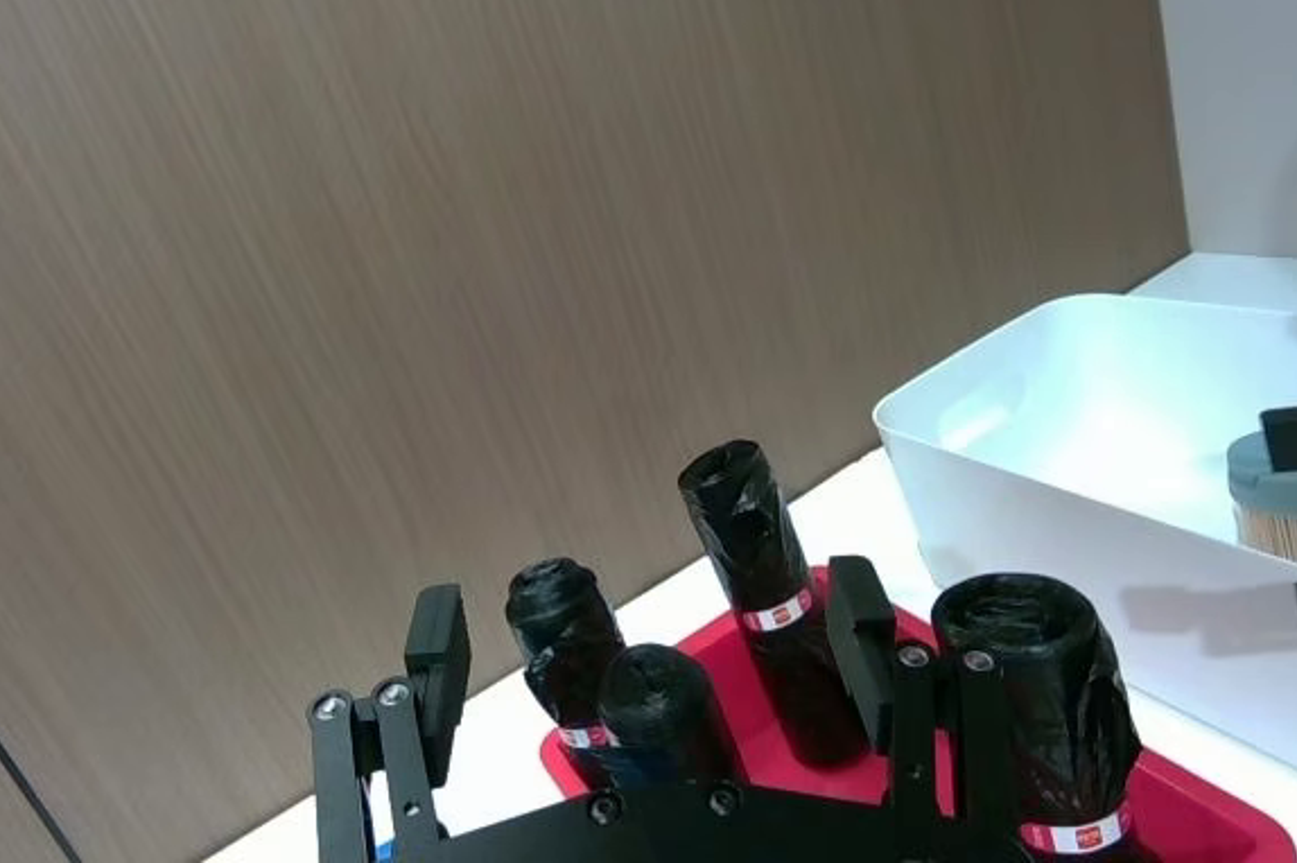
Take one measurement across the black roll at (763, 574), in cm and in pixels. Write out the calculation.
Real span ≈ 16.0 cm
Edge pixels: (713, 451), (840, 760)
Span in the image = sqrt((840 - 713)^2 + (760 - 451)^2) = 334 px
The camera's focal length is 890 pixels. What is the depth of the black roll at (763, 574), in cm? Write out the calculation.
Depth = focal length * real span / span in the image = 890 * 16.0 / 334 = 42.6 cm
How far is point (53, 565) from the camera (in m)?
0.457
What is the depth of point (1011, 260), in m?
0.743
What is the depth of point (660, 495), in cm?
62.1
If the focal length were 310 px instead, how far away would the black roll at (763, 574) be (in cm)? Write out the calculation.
Depth = focal length * real span / span in the image = 310 * 16.0 / 334 = 14.9 cm
